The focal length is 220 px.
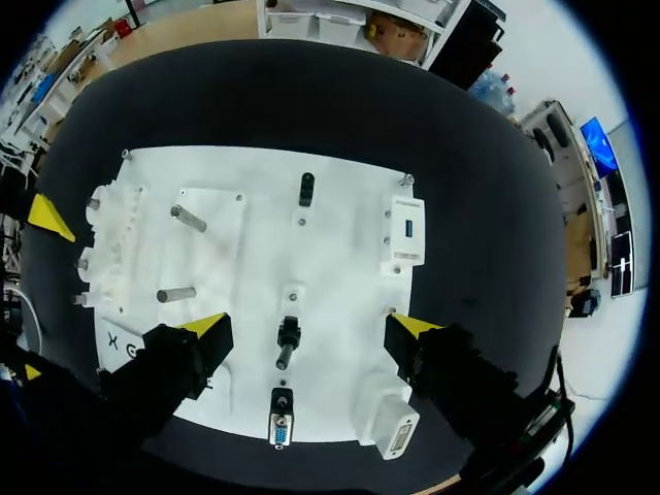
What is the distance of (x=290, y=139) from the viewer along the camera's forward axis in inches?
6.83

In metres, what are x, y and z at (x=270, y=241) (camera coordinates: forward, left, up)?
(0.151, 0.034, 0.000)

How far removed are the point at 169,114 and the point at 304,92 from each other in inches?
5.96

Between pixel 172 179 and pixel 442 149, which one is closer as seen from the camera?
pixel 172 179

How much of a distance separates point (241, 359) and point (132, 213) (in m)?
0.15

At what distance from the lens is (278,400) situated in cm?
11.4

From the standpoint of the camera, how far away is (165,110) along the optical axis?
16.8 centimetres

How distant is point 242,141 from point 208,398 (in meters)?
0.22

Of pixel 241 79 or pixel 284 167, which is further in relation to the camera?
pixel 241 79

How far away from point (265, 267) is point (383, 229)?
8.9 cm

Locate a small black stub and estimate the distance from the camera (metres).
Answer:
[306, 188], 0.126 metres

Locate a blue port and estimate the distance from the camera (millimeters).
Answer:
[408,229], 141 millimeters

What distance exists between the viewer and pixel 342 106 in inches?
7.33

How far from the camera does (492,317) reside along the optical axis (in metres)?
0.17

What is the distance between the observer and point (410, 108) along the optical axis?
0.644 feet

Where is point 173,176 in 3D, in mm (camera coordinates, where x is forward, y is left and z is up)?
(152, 124, 56)

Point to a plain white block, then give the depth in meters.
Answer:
[387,423], 0.101 meters

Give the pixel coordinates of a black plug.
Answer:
[290, 334]

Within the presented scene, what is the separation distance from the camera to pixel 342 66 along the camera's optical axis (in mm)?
200

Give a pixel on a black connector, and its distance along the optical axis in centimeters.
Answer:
(279, 427), 9.2 centimeters

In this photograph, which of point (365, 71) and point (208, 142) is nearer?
point (208, 142)

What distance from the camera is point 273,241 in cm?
15.1
